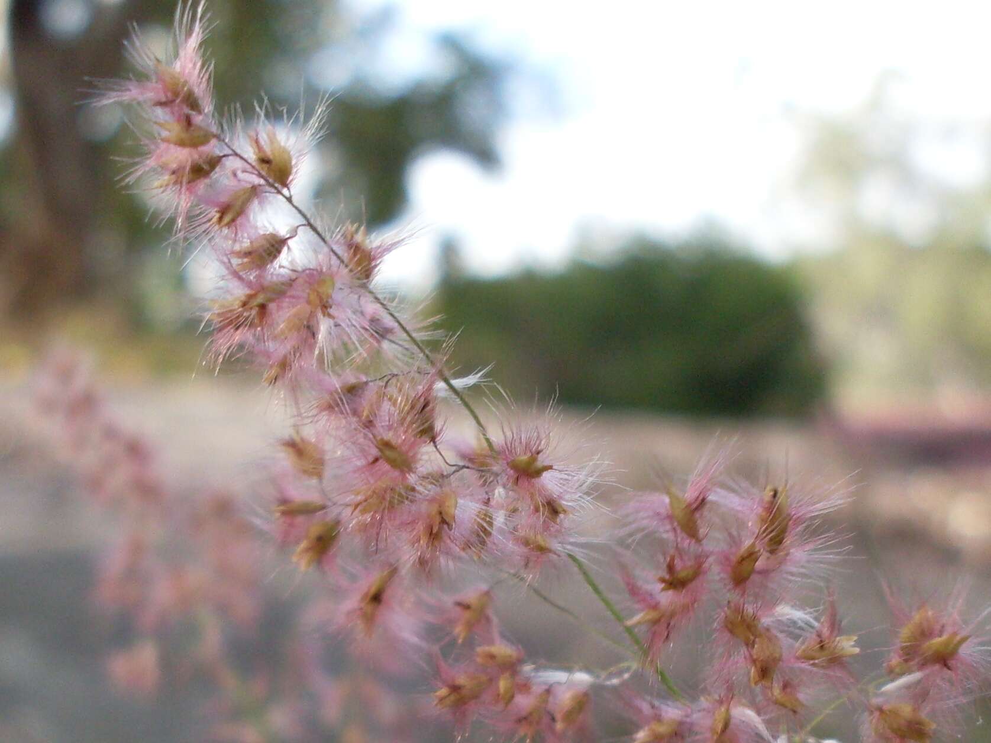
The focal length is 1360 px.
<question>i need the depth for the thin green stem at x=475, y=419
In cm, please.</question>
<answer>about 9.3 cm</answer>
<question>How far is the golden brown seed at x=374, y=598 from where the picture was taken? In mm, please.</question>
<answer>about 101 mm</answer>
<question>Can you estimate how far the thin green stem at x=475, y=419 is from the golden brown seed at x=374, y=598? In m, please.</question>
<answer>about 0.017 m</answer>
